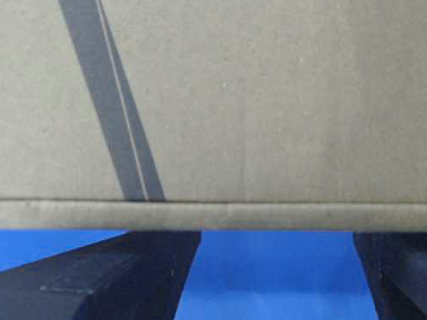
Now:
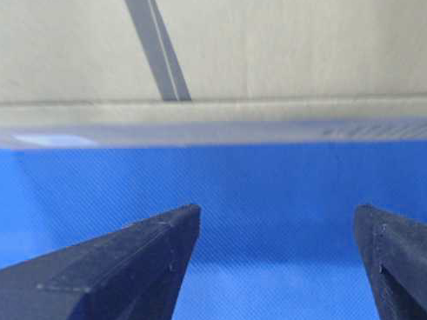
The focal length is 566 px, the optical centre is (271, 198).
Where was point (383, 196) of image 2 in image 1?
hidden
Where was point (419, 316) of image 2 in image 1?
on the gripper
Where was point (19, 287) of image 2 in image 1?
on the gripper
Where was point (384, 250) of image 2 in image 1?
on the gripper
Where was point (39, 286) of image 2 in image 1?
on the gripper
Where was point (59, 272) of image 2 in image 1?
on the gripper
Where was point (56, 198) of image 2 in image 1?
hidden
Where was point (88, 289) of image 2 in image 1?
on the gripper
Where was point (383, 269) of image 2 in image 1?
on the gripper
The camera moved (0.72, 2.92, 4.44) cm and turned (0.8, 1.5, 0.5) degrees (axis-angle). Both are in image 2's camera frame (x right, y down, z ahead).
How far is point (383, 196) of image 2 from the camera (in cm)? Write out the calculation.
Same point in image 1: hidden, so can't triangulate
Estimated depth ~ 23.8 cm
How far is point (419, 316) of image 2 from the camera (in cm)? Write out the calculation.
Same point in image 1: it moves with the camera, so can't triangulate
Estimated depth ~ 12.4 cm
